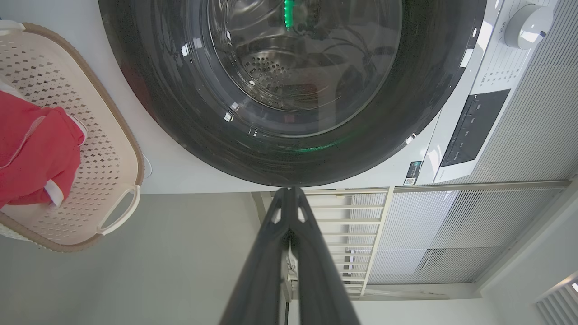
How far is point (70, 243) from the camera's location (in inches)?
13.22

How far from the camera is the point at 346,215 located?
1.844 metres

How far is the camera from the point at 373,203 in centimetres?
169.7

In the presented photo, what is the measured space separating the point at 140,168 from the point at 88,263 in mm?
258

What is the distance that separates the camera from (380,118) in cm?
36.9

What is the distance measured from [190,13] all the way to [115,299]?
68.4 centimetres

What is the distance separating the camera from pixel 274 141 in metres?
0.434

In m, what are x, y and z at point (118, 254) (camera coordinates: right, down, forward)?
(-0.449, 0.212, 0.568)

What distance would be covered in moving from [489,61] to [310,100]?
270 mm

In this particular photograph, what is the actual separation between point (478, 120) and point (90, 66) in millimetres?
658

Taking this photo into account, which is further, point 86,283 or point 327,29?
point 86,283

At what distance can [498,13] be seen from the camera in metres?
0.271

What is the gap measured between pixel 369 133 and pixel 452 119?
13.3 centimetres

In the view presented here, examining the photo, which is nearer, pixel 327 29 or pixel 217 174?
pixel 327 29

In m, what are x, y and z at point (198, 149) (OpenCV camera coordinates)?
(-0.162, -0.044, 0.398)

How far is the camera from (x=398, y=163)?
0.419 m

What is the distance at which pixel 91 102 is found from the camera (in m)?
0.376

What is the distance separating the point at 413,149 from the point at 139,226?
2.432 feet

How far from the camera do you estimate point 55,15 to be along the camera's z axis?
319 mm

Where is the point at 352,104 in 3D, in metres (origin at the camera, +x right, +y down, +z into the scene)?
(0.110, -0.120, 0.383)
